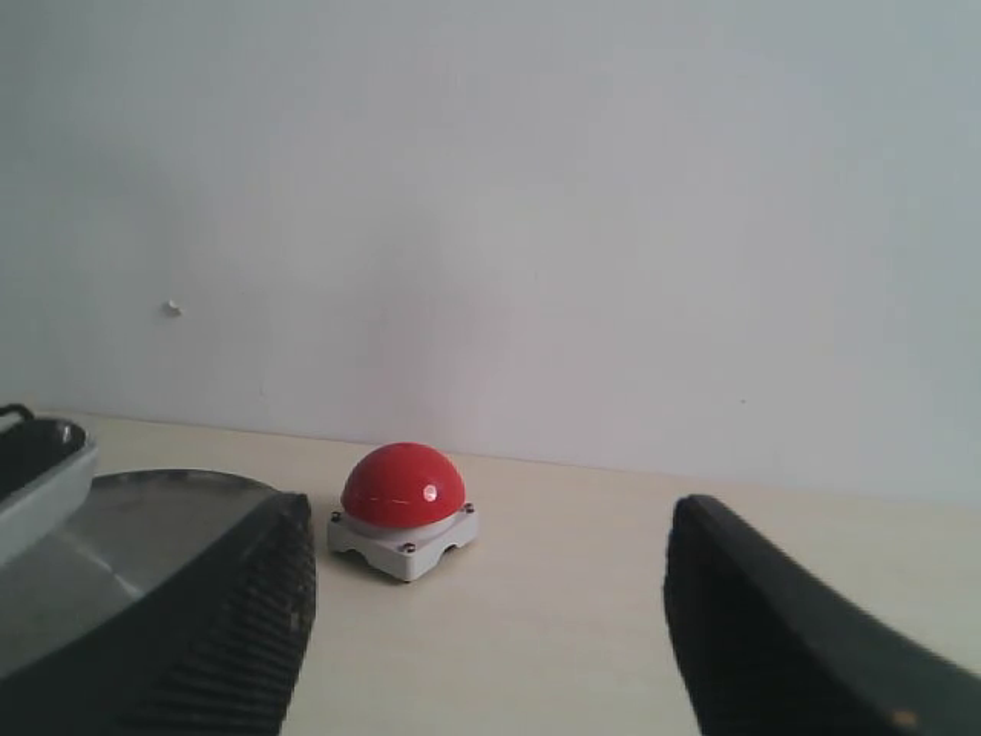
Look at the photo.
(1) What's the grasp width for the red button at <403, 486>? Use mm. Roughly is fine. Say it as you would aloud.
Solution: eighty-five millimetres
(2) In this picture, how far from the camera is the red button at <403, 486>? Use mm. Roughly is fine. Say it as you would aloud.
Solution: five hundred twenty-six millimetres
